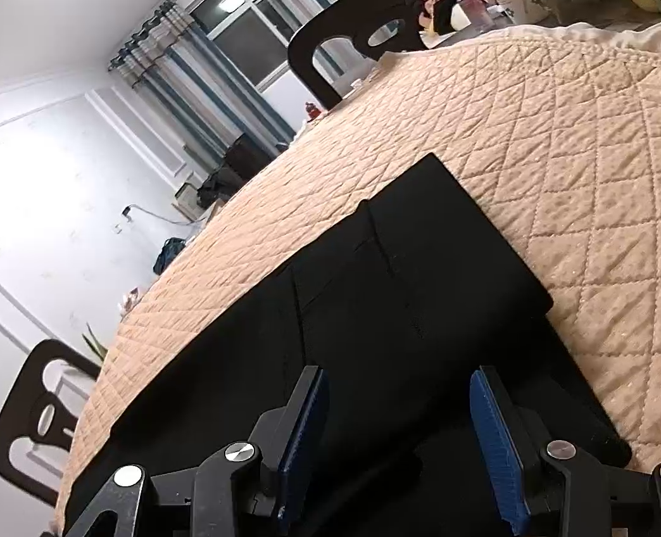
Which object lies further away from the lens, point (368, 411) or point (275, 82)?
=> point (275, 82)
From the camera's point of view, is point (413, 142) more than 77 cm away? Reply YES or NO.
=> NO
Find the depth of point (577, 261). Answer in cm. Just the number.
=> 13
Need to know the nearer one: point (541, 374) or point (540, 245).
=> point (541, 374)
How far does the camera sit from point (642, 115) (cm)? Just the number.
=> 14
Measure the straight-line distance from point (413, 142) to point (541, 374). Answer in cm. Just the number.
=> 26
